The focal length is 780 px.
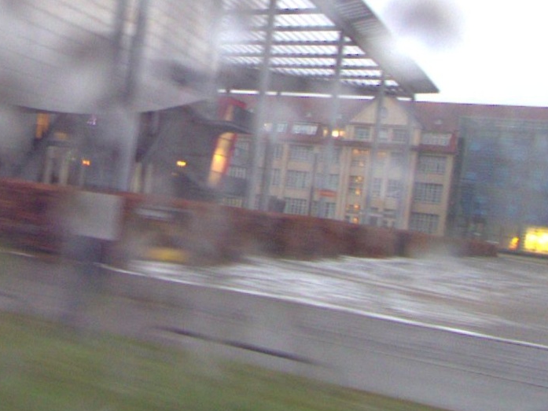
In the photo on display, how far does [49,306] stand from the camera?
9.03 m

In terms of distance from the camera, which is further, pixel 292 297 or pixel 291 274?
pixel 291 274

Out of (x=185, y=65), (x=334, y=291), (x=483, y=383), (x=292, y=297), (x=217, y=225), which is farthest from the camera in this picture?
(x=217, y=225)

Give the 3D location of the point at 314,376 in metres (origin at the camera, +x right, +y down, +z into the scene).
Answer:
(0.32, 1.39, 6.81)

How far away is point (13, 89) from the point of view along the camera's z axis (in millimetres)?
27248

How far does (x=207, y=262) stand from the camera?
17679 mm

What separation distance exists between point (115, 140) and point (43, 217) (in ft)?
24.0

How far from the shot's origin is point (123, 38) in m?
7.07

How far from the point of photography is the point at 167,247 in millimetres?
10598

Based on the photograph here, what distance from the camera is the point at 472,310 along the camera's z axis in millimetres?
16250

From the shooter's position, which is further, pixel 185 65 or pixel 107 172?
pixel 185 65

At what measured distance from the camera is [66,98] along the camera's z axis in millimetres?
30327

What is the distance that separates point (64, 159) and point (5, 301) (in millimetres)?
32073

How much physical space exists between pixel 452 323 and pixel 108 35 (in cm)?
792

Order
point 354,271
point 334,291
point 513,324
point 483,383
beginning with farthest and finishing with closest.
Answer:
point 354,271 → point 334,291 → point 513,324 → point 483,383

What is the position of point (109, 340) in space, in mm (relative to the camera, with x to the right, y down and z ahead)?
(-1485, 1197, 6977)

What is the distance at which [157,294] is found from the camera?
11222mm

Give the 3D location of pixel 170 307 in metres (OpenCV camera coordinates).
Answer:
(-1.38, 1.32, 10.40)

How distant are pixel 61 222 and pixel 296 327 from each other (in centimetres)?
563

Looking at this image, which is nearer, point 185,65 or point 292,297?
point 185,65

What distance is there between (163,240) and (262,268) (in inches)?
328

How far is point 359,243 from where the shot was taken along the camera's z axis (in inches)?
1257

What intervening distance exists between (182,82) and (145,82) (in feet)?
87.8
